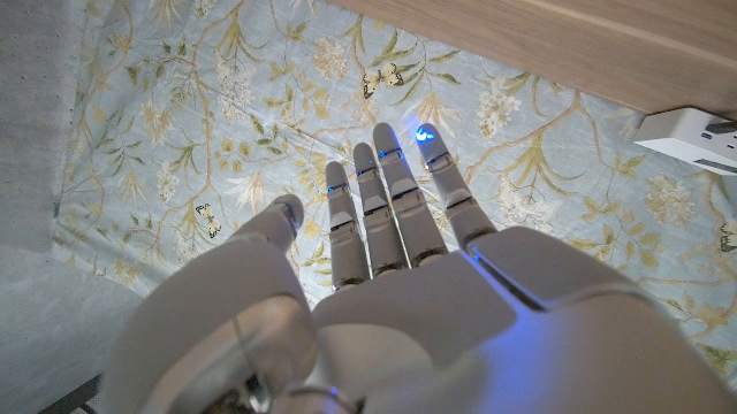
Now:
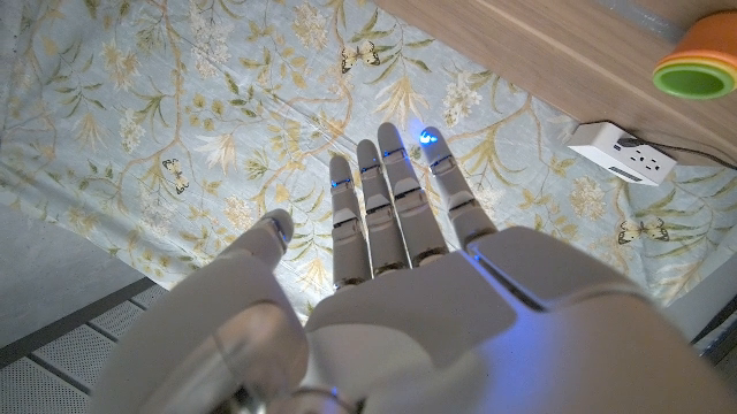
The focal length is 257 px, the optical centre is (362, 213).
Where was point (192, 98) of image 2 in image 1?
[221, 143]
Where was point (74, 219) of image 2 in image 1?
[119, 270]
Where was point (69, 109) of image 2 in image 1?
[114, 168]
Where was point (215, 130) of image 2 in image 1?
[244, 171]
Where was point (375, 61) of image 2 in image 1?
[399, 81]
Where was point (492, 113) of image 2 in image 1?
[535, 117]
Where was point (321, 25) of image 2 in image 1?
[341, 55]
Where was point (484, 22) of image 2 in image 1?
[520, 19]
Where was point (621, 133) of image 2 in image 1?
[709, 119]
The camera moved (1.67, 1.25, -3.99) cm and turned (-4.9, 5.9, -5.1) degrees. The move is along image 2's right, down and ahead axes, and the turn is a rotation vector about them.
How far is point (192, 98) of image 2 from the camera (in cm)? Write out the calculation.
Match in image 1: (221, 143)
Lens distortion: small, but non-square pixels can throw off triangulation
Depth ≈ 61.3 cm
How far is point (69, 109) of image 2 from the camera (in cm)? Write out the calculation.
Match in image 1: (114, 168)
Lens distortion: small, but non-square pixels can throw off triangulation
Depth ≈ 66.8 cm
